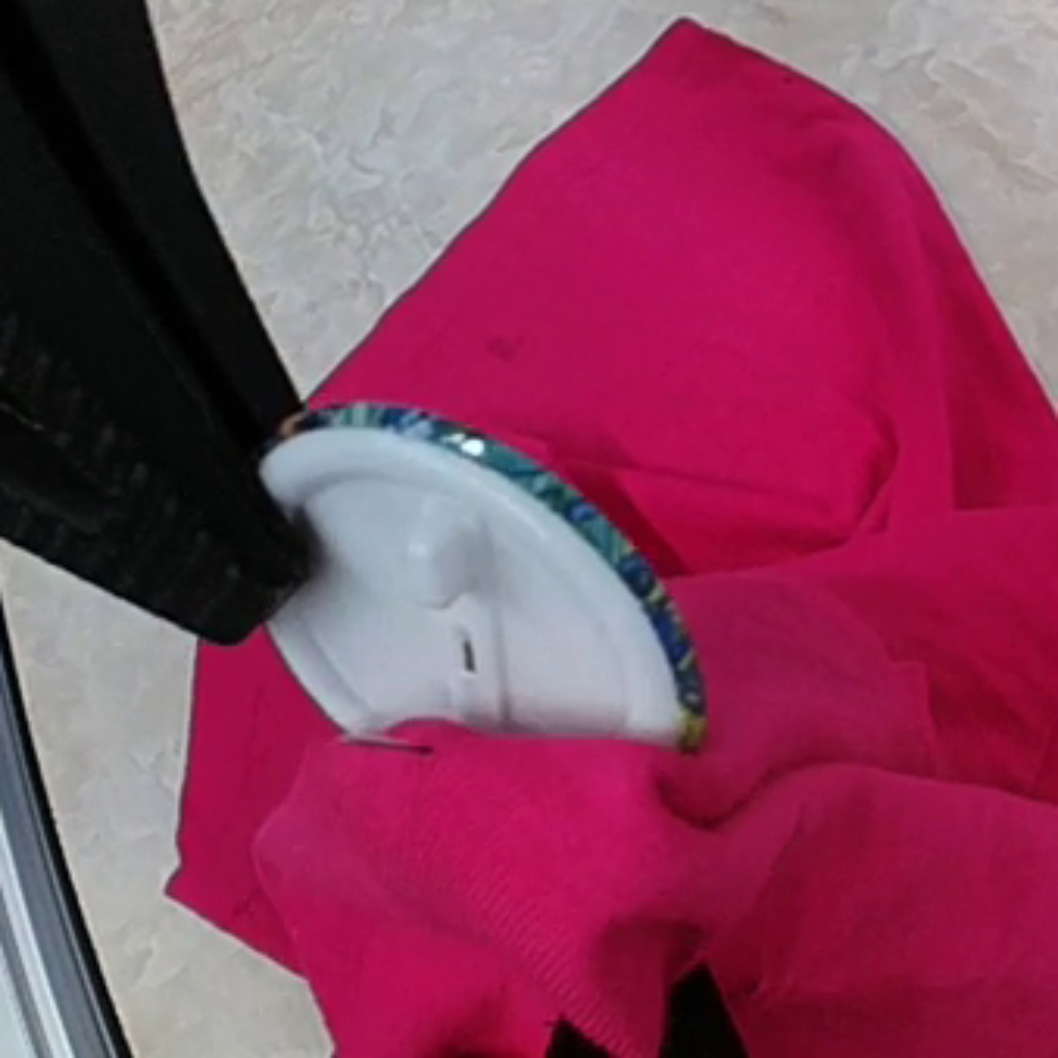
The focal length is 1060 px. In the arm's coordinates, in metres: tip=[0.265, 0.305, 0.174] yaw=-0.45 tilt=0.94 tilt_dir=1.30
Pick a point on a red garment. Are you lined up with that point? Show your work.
Red garment: pixel (1006, 759)
Going straight down, the gripper lands at: (629, 996)
Offset right in the image ≈ 0.054 m
Offset up in the image ≈ 0.044 m
Image right, in the arm's axes = (cos(yaw), sin(yaw)) = (cos(-0.45), sin(-0.45)) = (0.900, -0.435)
Image up, in the arm's axes = (-sin(yaw), cos(yaw)) = (0.435, 0.900)
Move = offset right × image right + offset up × image up = 0.054 × (0.900, -0.435) + 0.044 × (0.435, 0.900) = (0.068, 0.016) m
New position = tip + move = (0.265, 0.305) + (0.068, 0.016) = (0.333, 0.321) m
Length of the move = √(0.068² + 0.016²) = 0.070 m
Lined up (within 0.02 m)? 0.070 ≥ 0.02, so no
